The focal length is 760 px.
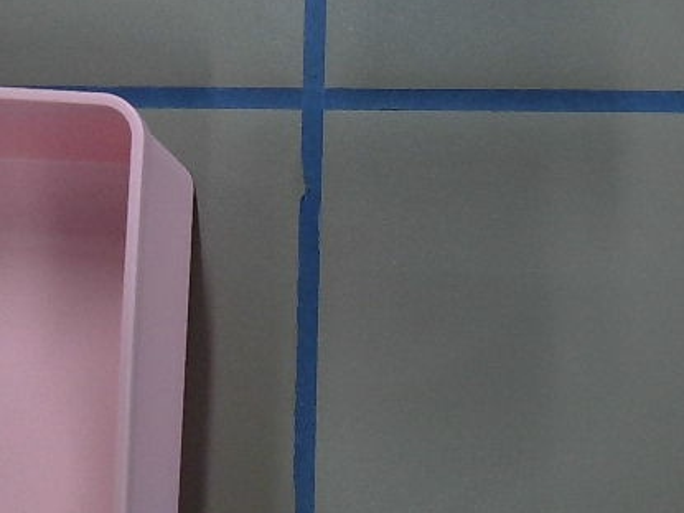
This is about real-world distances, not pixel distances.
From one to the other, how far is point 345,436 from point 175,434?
78mm

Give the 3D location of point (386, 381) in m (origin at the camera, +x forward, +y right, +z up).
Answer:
(0.356, 0.021, -0.059)

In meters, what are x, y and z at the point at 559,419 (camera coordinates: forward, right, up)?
(0.352, 0.101, -0.076)

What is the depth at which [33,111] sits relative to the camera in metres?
0.28

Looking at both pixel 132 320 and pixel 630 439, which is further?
pixel 630 439

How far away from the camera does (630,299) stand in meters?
0.35

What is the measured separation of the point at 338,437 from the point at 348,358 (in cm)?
3.7

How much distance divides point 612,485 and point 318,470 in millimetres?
136

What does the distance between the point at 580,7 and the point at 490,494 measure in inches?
9.08

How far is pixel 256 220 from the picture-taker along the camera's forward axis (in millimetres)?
360

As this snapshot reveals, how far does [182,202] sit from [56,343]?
0.10 m

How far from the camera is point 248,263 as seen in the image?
1.182ft

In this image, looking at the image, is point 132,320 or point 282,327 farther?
point 282,327

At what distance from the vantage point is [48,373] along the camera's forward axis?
0.36 m

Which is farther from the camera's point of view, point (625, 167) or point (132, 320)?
point (625, 167)

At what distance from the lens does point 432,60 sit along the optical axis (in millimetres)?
357

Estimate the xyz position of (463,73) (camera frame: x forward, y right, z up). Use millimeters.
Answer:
(356, 57, 86)

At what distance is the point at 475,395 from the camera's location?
1.162ft

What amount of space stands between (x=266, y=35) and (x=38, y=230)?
5.56 inches

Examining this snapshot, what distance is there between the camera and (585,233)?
352mm

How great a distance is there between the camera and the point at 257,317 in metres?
0.36
